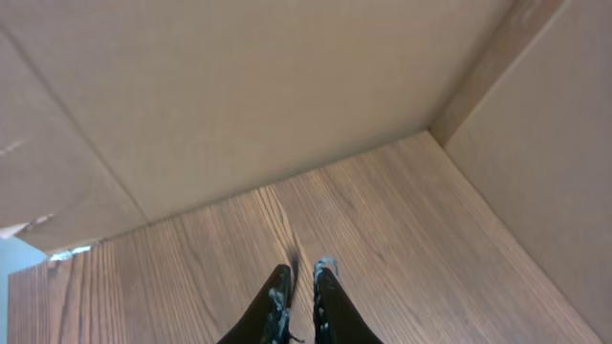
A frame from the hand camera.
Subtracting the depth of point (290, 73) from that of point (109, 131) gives -58 mm.
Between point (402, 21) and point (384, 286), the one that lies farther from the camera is point (384, 286).
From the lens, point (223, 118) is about 422 mm away.
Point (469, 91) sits 591 mm from the camera.
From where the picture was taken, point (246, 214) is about 561 mm away.
